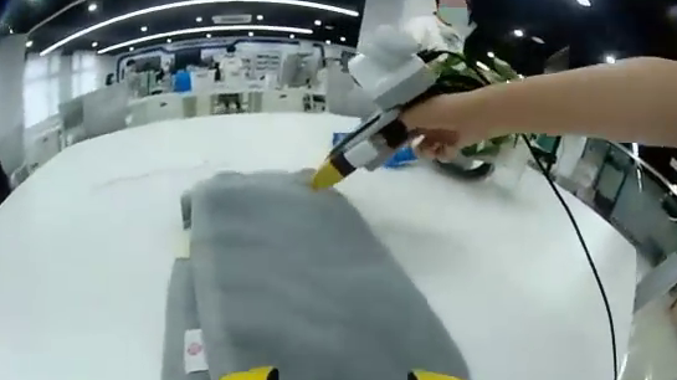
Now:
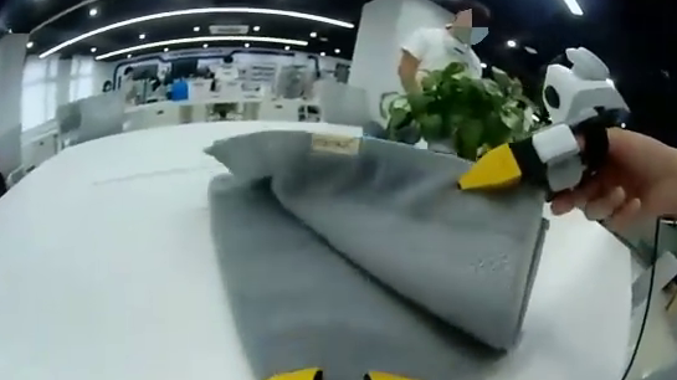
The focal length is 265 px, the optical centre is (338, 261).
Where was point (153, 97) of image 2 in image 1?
[157, 88]
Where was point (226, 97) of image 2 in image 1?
[230, 87]
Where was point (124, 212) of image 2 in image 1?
[121, 219]
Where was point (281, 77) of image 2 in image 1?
[286, 66]
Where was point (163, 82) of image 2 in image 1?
[167, 73]
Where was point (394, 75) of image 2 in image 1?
hidden
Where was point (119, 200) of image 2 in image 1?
[117, 205]
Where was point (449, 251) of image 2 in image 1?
moved
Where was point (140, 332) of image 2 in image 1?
[133, 340]
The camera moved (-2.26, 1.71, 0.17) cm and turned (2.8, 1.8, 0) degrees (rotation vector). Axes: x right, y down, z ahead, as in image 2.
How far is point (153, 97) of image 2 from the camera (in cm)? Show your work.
Same point in image 1: (157, 88)
Lens distortion: too large to triangulate
Estimated depth: about 361.6 cm
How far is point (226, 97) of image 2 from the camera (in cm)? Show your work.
Same point in image 1: (230, 87)
Lens distortion: too large to triangulate
Estimated depth: about 245.6 cm
